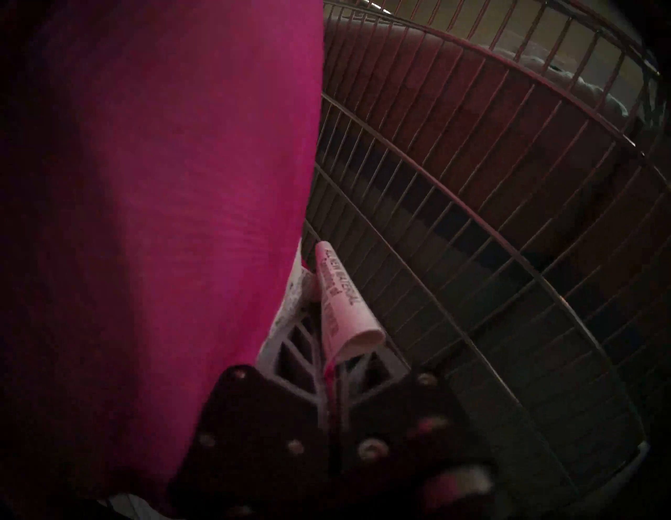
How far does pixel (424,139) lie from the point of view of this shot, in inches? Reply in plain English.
Pixel (424,139) is at a depth of 8 in.
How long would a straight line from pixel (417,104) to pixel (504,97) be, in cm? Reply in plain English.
Straight-line distance, pixel (417,104) to pixel (504,97): 7 cm.
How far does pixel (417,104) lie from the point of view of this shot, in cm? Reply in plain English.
In camera coordinates, pixel (417,104) has a depth of 20 cm.
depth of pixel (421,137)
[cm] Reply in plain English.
Seen from the camera, pixel (421,137) lies at a depth of 20 cm.
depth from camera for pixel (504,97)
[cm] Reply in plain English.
Pixel (504,97) sits 15 cm from the camera.
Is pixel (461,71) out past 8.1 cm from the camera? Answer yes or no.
yes
